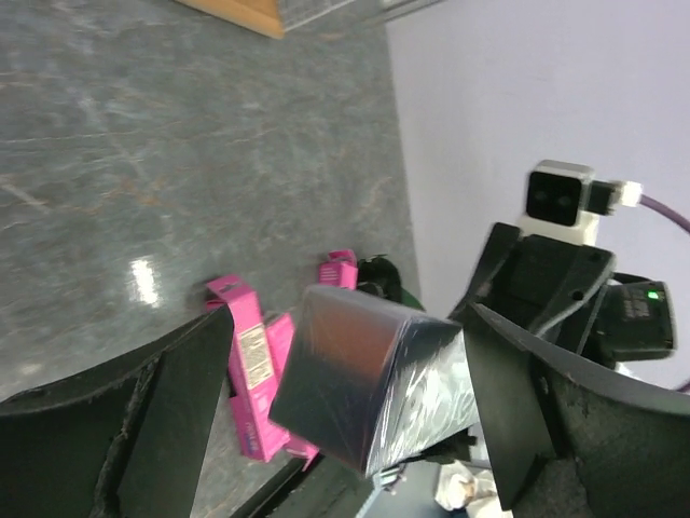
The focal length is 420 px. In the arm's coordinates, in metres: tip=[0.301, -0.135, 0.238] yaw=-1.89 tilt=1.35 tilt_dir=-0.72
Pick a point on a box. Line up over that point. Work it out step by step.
Box: pixel (250, 364)
Going straight down, the gripper lands at: (33, 334)
Offset right in the image ~ 0.169 m
Offset up in the image ~ -0.019 m
Image right, in the arm's axes = (cos(yaw), sin(yaw)) = (cos(-1.89), sin(-1.89)) = (-0.314, -0.949)
Image up, in the arm's axes = (-sin(yaw), cos(yaw)) = (0.949, -0.314)
Move = offset right * image right + offset up * image up = 0.169 * (-0.314, -0.949) + (-0.019) * (0.949, -0.314) = (-0.071, -0.154) m
New position = tip + move = (0.301, -0.135) + (-0.071, -0.154) = (0.230, -0.289) m
Length of the move = sqrt((-0.071)**2 + (-0.154)**2) = 0.170 m
Lined up before moving (within 0.02 m)? 0.170 >= 0.02, so no
